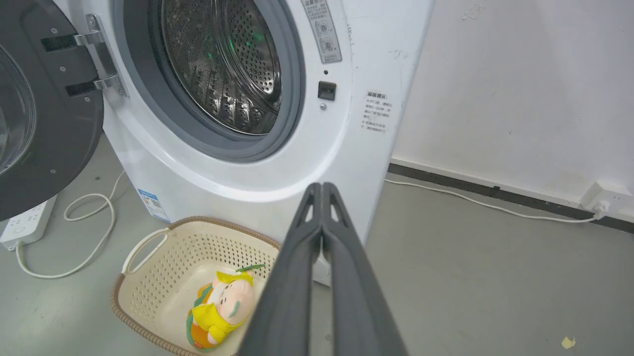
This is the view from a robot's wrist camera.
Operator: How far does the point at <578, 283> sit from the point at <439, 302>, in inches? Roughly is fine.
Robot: 16 inches
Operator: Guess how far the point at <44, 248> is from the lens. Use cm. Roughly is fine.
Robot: 64 centimeters
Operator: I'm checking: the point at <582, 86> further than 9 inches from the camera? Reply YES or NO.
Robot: YES
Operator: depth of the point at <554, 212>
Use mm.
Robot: 789 millimeters
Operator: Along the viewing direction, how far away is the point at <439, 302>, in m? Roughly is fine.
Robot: 0.58 meters
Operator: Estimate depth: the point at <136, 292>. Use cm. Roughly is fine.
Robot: 47 centimeters
